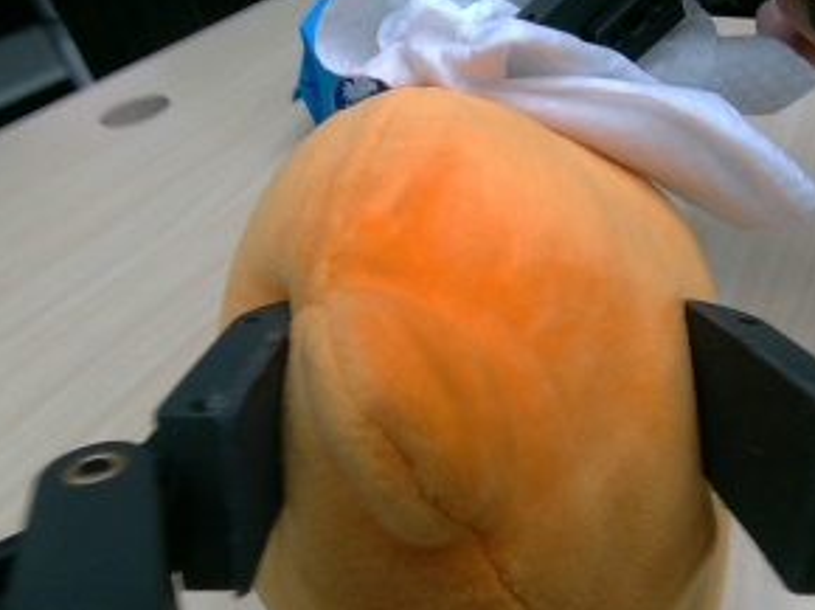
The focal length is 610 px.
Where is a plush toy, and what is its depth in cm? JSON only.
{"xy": [484, 265], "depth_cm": 7.9}
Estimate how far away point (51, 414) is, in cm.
22.7
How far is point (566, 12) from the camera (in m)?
0.12
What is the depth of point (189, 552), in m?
0.07
